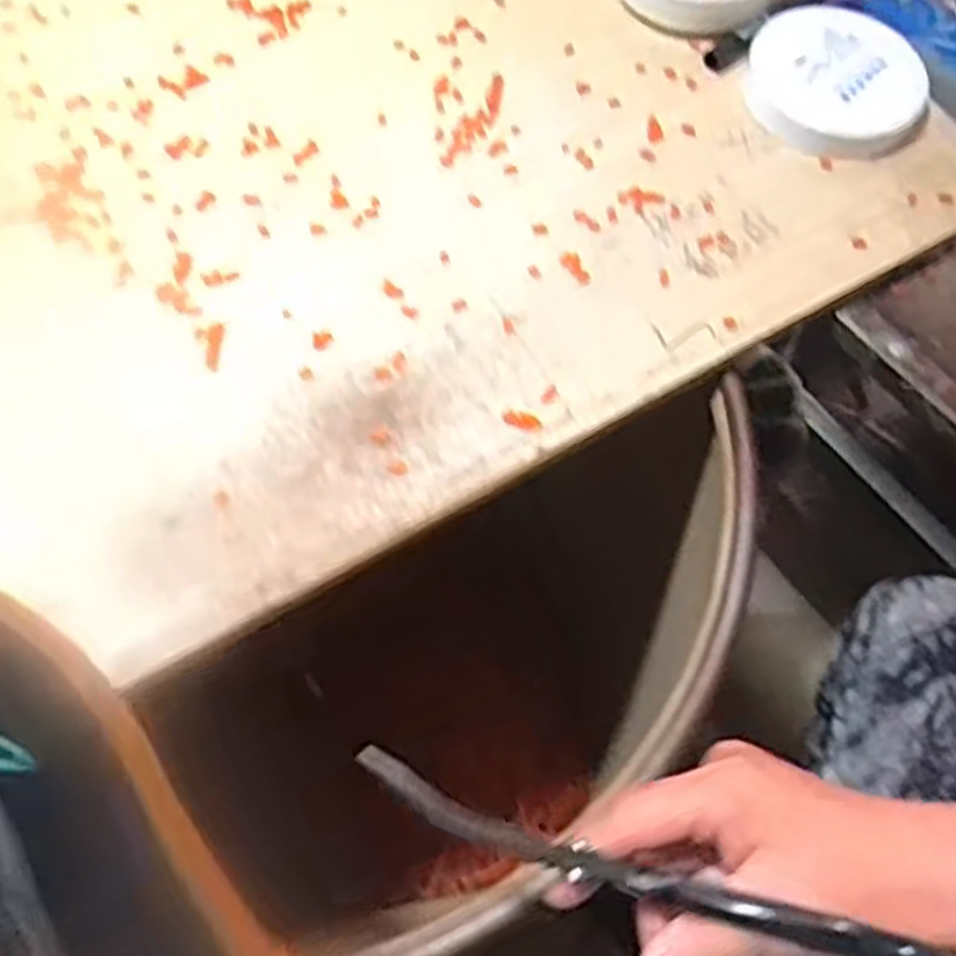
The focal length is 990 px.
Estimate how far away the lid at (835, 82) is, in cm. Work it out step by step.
Edges: (740, 83), (930, 83)
Physical span: about 11.3 cm
Apparent span = 930 - 740 = 190 px
Depth = focal length * physical span / apparent span = 990 * 11.3 / 190 = 58.9 cm
